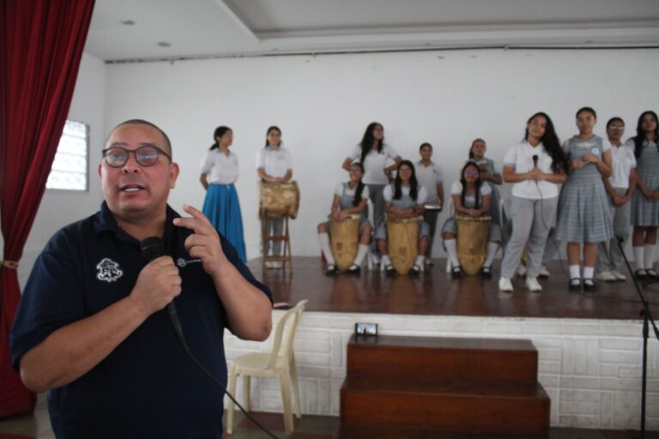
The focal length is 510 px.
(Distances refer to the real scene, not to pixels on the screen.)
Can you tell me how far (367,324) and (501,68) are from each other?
5069 millimetres

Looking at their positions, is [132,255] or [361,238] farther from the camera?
[361,238]

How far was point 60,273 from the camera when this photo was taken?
36.8 inches

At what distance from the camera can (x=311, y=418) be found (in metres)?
3.13

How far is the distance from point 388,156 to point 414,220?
1371 mm

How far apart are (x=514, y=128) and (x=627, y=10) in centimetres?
182

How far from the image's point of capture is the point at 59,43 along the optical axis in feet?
9.25

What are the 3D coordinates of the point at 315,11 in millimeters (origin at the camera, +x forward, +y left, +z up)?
(5996, 165, 2426)

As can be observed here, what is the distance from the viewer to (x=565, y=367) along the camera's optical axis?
118 inches

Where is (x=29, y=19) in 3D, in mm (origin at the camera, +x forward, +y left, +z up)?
(2828, 1649, 1102)

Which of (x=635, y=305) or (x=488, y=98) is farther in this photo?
(x=488, y=98)

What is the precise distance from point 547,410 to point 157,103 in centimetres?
677

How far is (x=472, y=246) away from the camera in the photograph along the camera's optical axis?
5.12 metres

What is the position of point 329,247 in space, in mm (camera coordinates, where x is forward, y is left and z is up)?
(5441, -5, -295)

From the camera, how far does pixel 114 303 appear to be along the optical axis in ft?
2.97

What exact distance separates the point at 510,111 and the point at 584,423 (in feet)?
16.0

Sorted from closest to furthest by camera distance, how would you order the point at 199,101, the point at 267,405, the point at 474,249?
the point at 267,405 < the point at 474,249 < the point at 199,101

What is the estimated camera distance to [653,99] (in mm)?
6715

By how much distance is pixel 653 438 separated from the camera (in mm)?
2816

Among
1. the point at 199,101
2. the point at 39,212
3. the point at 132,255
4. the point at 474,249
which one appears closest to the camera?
the point at 132,255

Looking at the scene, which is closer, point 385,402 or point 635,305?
point 385,402

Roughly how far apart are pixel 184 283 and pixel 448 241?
4492mm

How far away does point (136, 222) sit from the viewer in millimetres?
1068
